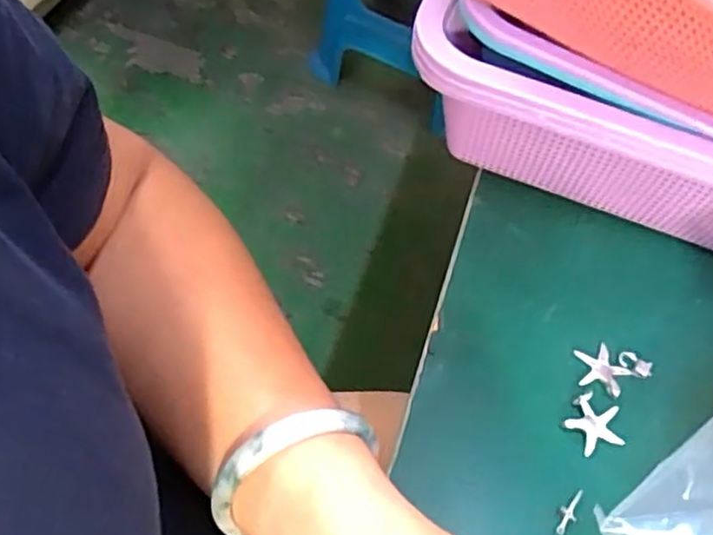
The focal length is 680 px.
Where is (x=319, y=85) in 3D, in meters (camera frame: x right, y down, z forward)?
(-0.074, -0.372, 1.435)

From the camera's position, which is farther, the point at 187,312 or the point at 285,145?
the point at 285,145

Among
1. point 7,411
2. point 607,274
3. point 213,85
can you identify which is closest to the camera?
point 7,411

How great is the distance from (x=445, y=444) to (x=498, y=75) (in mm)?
176

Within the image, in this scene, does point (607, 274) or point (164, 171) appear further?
point (607, 274)

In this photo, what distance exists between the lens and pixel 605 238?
15.39 inches

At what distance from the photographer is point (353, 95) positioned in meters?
1.440

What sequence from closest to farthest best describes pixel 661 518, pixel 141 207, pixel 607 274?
pixel 661 518, pixel 141 207, pixel 607 274

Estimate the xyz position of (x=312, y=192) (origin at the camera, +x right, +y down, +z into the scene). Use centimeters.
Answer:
(-8.1, -14.0, 130.2)

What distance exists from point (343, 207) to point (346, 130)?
182 mm

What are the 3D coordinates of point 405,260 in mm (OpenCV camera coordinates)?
(91, -12, 1248)

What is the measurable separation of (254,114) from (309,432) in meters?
1.210

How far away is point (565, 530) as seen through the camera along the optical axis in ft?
0.968

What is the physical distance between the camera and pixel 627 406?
1.077 ft

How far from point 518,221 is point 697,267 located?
107 millimetres

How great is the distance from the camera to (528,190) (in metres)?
0.402

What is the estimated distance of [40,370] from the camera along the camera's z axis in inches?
7.12

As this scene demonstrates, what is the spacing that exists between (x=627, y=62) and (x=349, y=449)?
220 mm

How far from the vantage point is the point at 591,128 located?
12.44 inches

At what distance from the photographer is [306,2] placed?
1.631 metres

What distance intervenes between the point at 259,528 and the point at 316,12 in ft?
5.022

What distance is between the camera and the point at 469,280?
363 millimetres
